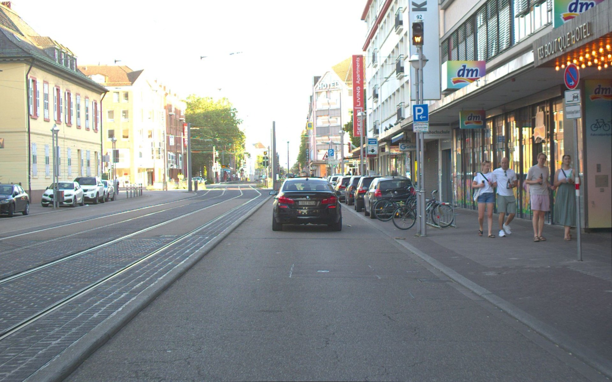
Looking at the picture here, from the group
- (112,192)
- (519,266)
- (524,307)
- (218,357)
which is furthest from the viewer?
(112,192)

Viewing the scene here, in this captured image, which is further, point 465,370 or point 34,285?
point 34,285

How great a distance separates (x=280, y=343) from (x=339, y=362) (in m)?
1.06

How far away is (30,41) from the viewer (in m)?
71.6

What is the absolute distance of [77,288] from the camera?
1430cm

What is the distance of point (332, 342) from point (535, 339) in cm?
194

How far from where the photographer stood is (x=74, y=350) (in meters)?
8.96

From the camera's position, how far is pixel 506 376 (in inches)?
328

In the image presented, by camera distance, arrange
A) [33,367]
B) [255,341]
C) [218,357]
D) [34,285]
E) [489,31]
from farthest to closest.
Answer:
[489,31]
[34,285]
[255,341]
[218,357]
[33,367]

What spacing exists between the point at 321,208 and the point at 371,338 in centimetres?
1842

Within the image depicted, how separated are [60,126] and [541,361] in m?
67.3

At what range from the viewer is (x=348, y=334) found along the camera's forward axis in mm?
10471

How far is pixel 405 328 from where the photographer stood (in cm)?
1097

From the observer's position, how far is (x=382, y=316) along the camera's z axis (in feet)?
39.0

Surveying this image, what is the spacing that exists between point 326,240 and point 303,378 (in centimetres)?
1747

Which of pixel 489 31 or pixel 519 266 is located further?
pixel 489 31

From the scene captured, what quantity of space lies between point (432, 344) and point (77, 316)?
12.4ft

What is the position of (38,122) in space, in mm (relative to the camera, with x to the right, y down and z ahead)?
(-16420, -3954, 67492)

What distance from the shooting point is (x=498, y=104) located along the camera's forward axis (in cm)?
3321

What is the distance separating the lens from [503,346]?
9698 millimetres

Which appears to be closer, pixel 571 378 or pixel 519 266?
pixel 571 378

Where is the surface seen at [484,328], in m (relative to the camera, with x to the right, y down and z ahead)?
(1.81, 1.42, 11.00)

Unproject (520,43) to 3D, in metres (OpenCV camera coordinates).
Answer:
(6.42, -4.23, 32.35)
